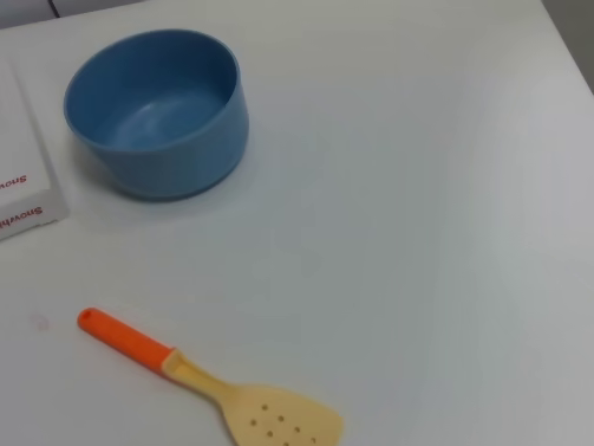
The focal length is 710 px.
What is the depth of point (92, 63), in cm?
48.5
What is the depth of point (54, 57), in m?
0.574
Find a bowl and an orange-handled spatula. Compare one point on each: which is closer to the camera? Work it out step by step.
Bowl: at (158, 112), depth ~ 52.3 cm
Orange-handled spatula: at (217, 399), depth ~ 37.5 cm
Comparison: 37.5 < 52.3
Answer: orange-handled spatula
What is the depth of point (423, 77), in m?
0.539
